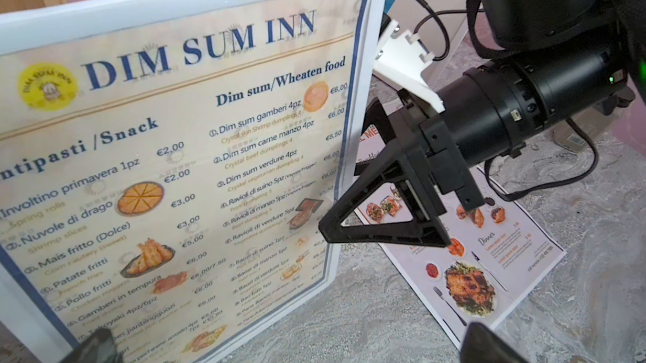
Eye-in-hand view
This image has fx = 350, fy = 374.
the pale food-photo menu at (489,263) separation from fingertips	0.42 meters
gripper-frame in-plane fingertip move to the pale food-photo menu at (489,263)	right 0.24 meters, then down 0.23 meters
